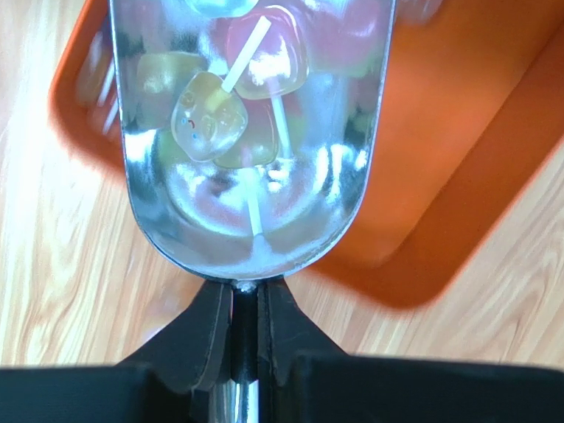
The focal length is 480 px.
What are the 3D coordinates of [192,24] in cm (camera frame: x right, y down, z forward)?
(-1.9, -3.9, 9.8)

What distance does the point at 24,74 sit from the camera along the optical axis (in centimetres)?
21.6

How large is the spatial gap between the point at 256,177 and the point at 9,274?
204 mm

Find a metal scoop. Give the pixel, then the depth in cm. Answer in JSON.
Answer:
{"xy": [220, 239], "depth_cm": 11.3}

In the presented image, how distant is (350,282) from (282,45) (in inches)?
7.36

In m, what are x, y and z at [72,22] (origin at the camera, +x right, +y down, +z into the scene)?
(-0.096, -0.087, 0.212)

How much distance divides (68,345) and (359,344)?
0.596 feet

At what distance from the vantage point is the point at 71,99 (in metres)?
0.219

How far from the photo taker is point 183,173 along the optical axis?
4.27 inches

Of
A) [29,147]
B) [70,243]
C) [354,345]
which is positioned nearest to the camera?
[29,147]

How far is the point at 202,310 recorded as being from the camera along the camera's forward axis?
10.4 cm

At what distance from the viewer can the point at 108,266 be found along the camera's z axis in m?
0.258

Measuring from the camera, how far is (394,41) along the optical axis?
241mm

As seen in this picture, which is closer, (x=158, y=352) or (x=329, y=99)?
(x=158, y=352)

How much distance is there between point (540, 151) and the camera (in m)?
0.226

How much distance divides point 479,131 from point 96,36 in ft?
0.652

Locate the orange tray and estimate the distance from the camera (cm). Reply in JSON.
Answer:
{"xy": [486, 128], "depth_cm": 26.0}

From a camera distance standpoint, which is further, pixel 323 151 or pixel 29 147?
pixel 29 147

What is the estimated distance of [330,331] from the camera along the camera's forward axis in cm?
30.4
